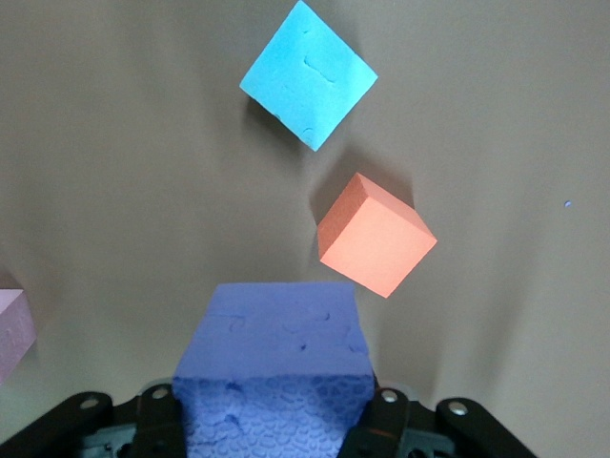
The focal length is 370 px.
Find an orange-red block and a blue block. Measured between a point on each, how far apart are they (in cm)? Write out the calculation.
Orange-red block: at (376, 236), depth ≈ 25.9 cm
Blue block: at (308, 74), depth ≈ 21.6 cm
Gap in the image plane ≈ 10.6 cm
Depth gap = 25.9 - 21.6 = 4.3 cm
Total distance = sqrt(gap in the image plane^2 + depth gap^2) = sqrt(10.6^2 + 4.3^2) = 11.4 cm
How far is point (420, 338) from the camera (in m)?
0.37
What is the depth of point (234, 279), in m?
0.34
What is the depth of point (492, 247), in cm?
33.0
